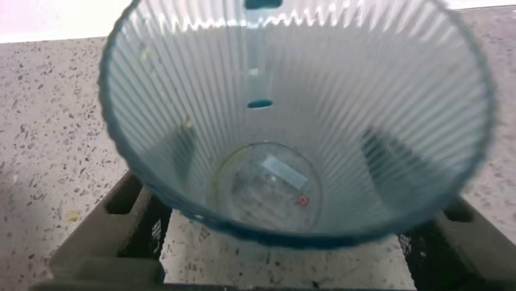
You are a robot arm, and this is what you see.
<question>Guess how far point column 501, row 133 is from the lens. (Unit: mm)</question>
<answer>175 millimeters.</answer>
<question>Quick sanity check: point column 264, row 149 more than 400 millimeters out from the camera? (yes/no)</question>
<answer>No.</answer>
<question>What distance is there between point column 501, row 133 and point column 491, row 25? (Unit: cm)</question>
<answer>11.6 centimeters.</answer>
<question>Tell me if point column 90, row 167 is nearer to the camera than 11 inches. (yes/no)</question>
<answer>Yes.</answer>
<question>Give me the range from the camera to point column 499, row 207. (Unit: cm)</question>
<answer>15.1 centimeters.</answer>
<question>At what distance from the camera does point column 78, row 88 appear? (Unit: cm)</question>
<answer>18.5 centimeters.</answer>
